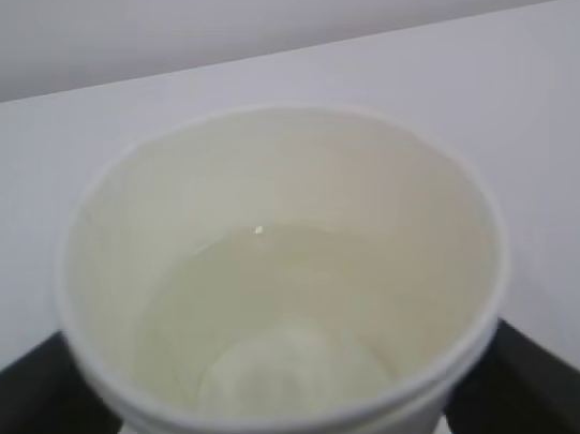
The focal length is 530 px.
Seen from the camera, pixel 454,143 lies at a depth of 0.252 m.
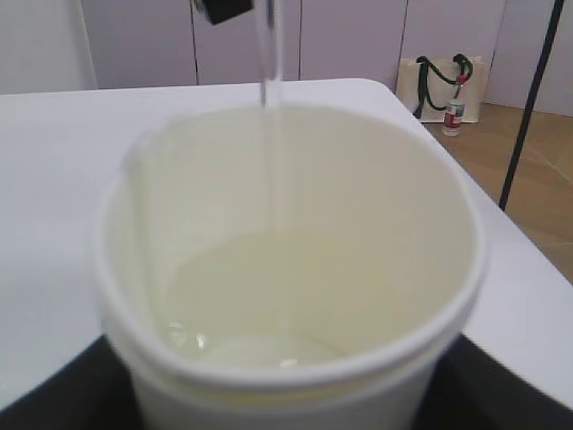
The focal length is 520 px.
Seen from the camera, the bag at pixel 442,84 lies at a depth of 2.195 m.
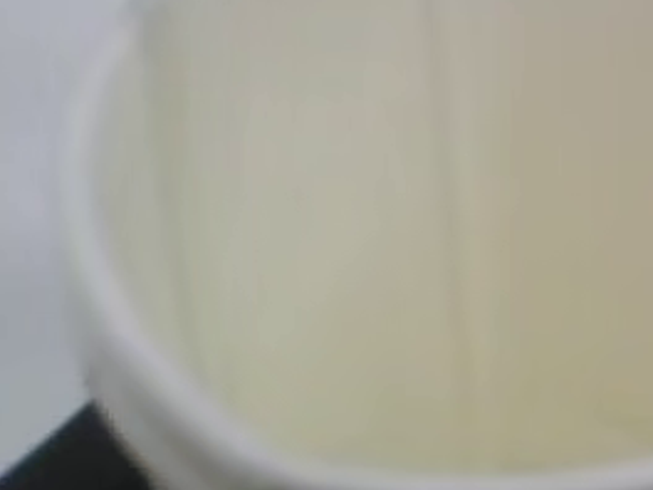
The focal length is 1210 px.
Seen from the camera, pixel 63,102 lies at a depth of 0.329 m.
